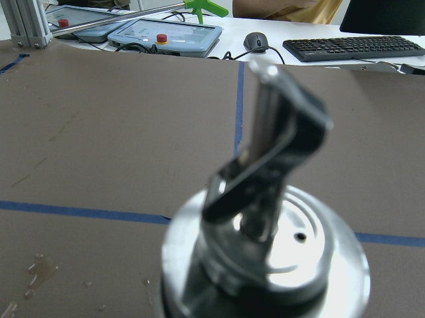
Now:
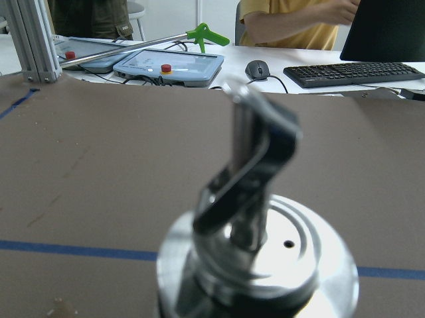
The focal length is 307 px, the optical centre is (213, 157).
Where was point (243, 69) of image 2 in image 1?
[241, 41]
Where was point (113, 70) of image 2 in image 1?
[107, 40]
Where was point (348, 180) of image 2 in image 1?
[338, 150]
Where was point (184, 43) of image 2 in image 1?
[182, 13]
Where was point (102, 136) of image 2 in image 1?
[91, 102]
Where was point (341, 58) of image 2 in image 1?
[341, 30]
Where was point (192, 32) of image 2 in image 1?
[191, 1]
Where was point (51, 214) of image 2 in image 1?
[36, 175]
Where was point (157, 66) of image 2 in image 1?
[153, 36]
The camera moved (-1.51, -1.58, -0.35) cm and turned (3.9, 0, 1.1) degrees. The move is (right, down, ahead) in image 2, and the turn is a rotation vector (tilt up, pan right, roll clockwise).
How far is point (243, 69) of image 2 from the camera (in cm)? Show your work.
Match in image 1: (241, 41)
Lens distortion: small
Corrected for the turn = (241, 41) rotated by (-3.9, 0, -1.1) degrees = (238, 64)
Parallax in x = 238 - 243 = -5 px, too small to triangulate
Depth ≈ 100.6 cm
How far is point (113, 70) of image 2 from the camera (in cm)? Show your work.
Match in image 1: (107, 40)
Lens distortion: small
Corrected for the turn = (107, 40) rotated by (-3.9, 0, -1.1) degrees = (107, 65)
Parallax in x = 107 - 113 = -6 px, too small to triangulate
Depth ≈ 95.7 cm
